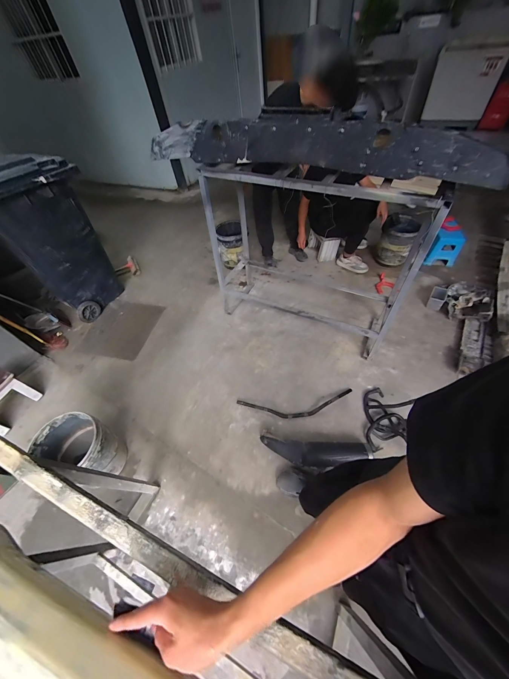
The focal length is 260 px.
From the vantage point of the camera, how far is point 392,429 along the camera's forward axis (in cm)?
138.5

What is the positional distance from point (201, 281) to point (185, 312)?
0.411m

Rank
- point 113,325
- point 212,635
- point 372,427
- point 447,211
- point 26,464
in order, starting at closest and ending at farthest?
point 212,635 < point 26,464 < point 447,211 < point 372,427 < point 113,325

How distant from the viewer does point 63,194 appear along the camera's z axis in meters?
1.627

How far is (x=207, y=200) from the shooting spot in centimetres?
141.9

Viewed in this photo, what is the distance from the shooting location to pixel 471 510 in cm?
23.2

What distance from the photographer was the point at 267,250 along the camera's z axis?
2.329m

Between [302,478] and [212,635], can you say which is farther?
[302,478]

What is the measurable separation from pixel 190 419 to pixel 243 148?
4.726ft

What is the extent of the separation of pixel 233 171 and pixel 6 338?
1678mm

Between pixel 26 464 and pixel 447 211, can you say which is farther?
pixel 447 211

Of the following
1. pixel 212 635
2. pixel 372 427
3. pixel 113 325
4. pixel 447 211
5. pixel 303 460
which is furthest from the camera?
pixel 113 325

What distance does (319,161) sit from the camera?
111.8 cm

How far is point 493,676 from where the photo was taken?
0.235 m

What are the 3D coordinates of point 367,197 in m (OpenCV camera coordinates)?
(0.450, -0.569, 1.023)

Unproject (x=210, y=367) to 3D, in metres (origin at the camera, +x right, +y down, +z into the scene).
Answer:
(-0.297, 0.191, 1.713)

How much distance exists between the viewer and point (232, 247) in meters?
2.213

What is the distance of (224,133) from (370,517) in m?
1.549

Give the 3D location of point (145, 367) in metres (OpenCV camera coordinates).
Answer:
(-0.734, 0.187, 1.726)

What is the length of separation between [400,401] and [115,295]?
227.8 centimetres

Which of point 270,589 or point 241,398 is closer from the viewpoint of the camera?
point 270,589

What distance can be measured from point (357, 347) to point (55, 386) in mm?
2032

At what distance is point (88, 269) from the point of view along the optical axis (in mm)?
1919
